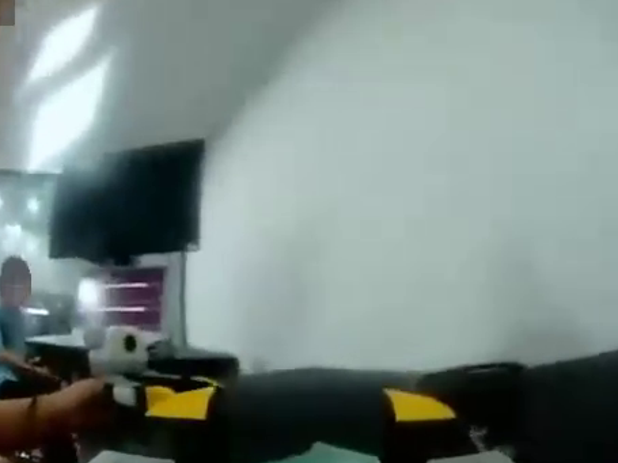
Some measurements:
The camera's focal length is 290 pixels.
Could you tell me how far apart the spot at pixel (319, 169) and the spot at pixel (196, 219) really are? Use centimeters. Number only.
46.3
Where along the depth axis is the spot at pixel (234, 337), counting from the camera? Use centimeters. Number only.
143.4
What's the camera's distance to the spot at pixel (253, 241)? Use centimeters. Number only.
135.8
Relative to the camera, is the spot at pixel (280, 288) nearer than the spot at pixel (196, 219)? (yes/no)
no
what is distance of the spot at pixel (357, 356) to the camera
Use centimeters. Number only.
77.3
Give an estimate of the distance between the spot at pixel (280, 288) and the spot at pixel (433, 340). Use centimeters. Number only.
67.2
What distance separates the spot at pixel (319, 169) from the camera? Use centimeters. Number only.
101.3
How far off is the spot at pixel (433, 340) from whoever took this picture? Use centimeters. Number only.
59.7
